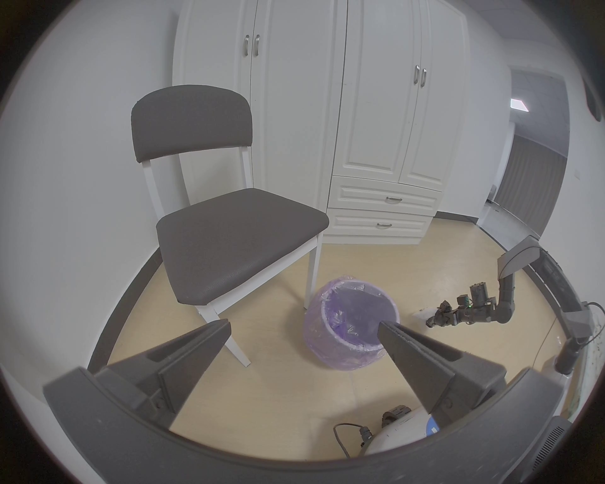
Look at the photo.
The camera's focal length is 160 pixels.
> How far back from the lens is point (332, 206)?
About 90.0 cm
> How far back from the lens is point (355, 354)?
About 33.5 cm
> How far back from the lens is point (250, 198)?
About 49.9 cm
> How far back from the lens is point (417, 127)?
About 63.4 cm
